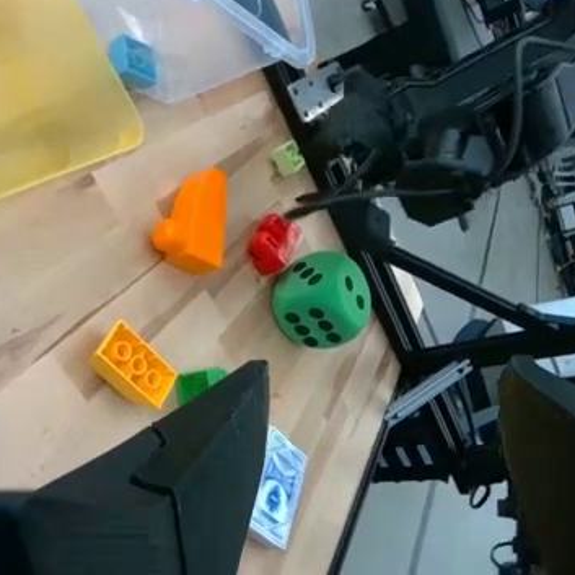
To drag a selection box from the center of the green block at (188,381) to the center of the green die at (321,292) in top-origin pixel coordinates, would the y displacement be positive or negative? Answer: negative
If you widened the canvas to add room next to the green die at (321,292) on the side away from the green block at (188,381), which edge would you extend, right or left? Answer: right
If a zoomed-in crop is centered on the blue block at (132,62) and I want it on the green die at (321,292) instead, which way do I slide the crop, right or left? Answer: right
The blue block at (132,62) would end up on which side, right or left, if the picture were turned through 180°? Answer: right
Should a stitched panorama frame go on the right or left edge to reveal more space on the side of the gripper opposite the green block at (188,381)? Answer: right
